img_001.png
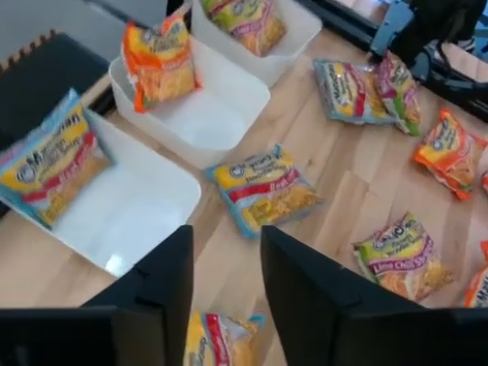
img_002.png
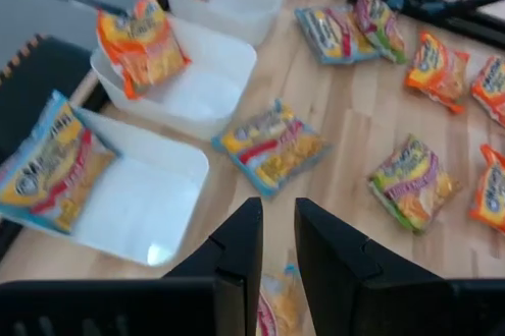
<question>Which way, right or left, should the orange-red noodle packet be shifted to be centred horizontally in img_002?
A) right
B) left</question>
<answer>A</answer>
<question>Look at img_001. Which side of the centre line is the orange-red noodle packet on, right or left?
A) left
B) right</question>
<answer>A</answer>
